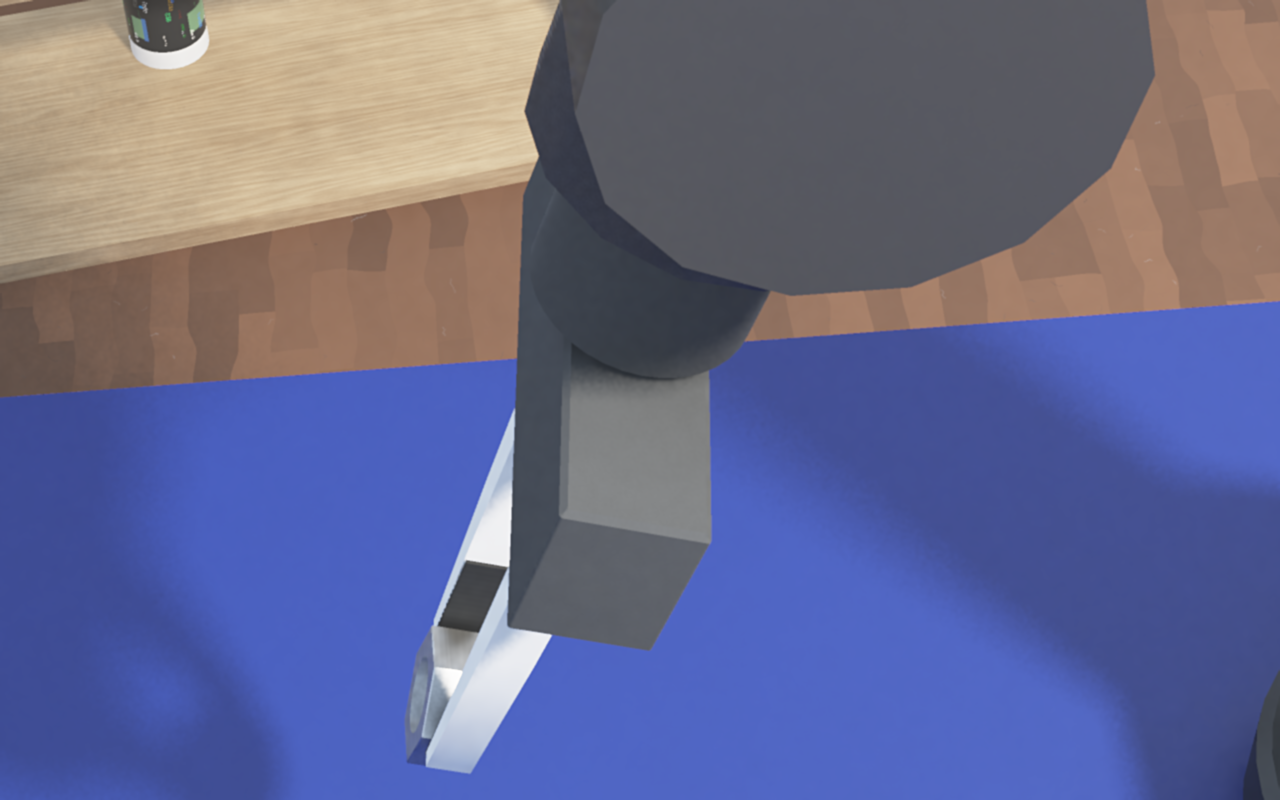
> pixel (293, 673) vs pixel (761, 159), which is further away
Pixel (293, 673).
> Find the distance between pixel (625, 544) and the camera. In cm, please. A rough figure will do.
59 centimeters.
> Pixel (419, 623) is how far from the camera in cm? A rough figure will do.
92 centimeters.
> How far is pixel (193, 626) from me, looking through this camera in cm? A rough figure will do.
92 centimeters.
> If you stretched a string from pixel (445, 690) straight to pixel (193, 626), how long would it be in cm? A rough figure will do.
20 centimeters.
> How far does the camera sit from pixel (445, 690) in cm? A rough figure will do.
74 centimeters.
